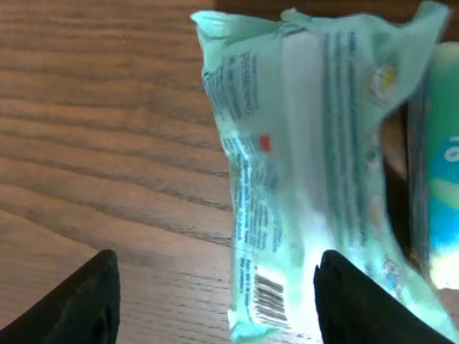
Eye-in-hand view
Q1. Along the approach vector, what's the offset from the TCP to the green packet near column 308, row 76?
A. 4.7 inches B. 1.3 inches C. 2.5 inches D. 0.7 inches
A1. B.

Q2. fingertips to the barcode strip near column 267, row 289, forward component along the gripper's pointing direction only?
A. 0.4 inches B. 0.8 inches
A2. B.

Q3. pointing at the green packet near column 308, row 76: required horizontal and vertical move
A. 1.1 inches to the left; 1.6 inches up B. 1.1 inches to the right; 1.6 inches up C. 1.1 inches to the right; 1.6 inches down D. 1.1 inches to the left; 1.6 inches down
A3. B.

Q4. Tell me the sideways distance I'd have to cover to line up with the barcode strip near column 267, row 289.
A4. 0.7 inches to the right

